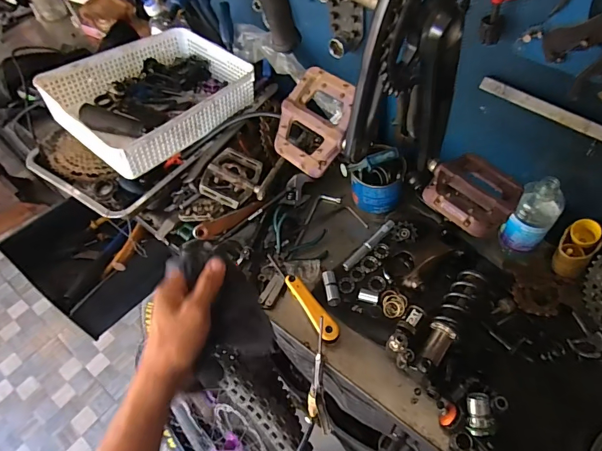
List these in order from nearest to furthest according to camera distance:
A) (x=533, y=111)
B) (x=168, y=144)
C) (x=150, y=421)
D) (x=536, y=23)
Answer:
(x=150, y=421) < (x=536, y=23) < (x=533, y=111) < (x=168, y=144)

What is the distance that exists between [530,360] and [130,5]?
1186 mm

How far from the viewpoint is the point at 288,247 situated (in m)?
0.741

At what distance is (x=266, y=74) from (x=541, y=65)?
1.719ft

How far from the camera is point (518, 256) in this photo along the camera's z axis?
2.242 ft

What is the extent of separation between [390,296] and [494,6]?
44.5cm

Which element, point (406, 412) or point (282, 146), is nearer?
point (282, 146)

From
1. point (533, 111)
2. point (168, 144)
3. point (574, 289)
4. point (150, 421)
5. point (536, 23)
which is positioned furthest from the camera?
point (168, 144)

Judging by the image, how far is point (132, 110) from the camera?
808mm

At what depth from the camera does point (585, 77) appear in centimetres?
46.6

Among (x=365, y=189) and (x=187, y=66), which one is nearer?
(x=365, y=189)

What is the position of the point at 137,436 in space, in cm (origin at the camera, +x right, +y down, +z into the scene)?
(-14.7, 19.2, 37.8)

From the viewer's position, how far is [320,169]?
44.7cm

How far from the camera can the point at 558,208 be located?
590mm

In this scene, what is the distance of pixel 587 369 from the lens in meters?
0.557

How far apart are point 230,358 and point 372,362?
0.357 meters

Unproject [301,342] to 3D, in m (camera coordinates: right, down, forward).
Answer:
(0.004, 0.187, 0.640)

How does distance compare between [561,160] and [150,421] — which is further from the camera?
[561,160]

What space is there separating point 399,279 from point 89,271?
0.707m

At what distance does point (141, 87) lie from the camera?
85.6 cm

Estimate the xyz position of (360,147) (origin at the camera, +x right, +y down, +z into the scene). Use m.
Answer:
(0.064, -0.082, 0.413)

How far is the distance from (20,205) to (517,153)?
2.138m

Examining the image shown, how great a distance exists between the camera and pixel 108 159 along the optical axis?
724 millimetres
